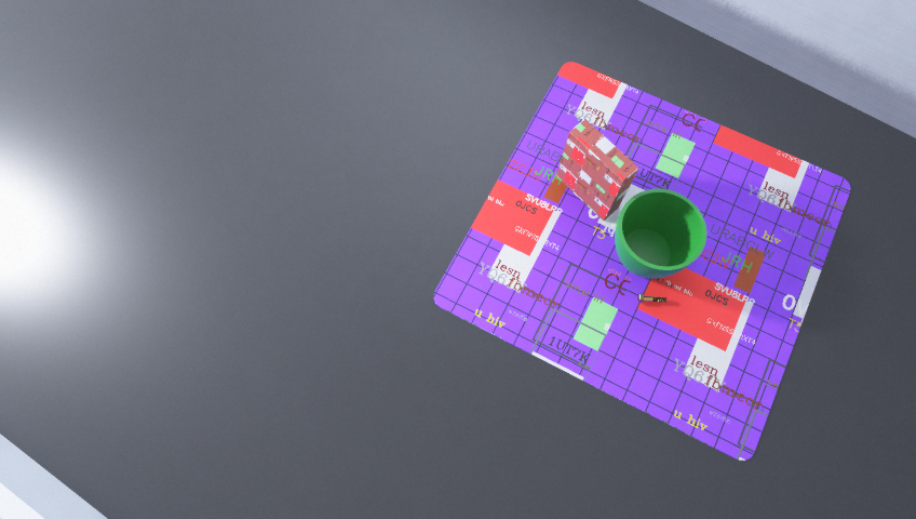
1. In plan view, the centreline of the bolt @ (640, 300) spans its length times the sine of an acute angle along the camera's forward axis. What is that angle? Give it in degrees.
4
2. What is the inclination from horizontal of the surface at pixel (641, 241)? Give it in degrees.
0
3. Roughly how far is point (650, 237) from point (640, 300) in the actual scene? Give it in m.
0.08
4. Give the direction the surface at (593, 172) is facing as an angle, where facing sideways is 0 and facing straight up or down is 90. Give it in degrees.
0
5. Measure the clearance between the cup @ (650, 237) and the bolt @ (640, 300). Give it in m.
0.02
